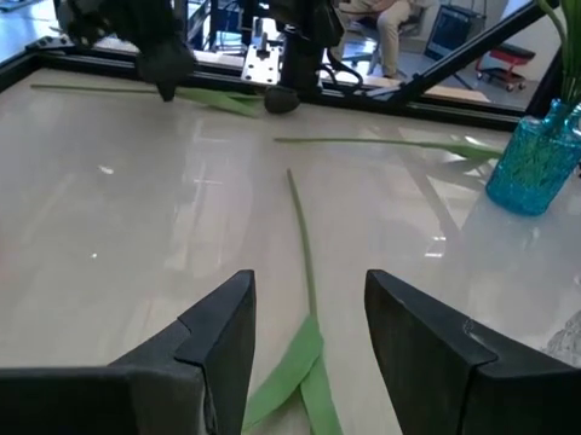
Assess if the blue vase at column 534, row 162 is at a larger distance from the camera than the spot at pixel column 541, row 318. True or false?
true
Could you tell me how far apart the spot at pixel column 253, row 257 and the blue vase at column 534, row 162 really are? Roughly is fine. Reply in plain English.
Taking depth into account, the spot at pixel column 253, row 257 and the blue vase at column 534, row 162 are 28 cm apart.
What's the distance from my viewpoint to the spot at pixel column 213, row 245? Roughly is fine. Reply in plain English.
Measured from the camera, the spot at pixel column 213, row 245 is 30 cm away.
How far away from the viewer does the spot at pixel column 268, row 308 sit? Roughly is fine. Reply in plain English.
Seen from the camera, the spot at pixel column 268, row 308 lies at a depth of 26 cm.
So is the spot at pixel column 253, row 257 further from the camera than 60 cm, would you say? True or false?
false
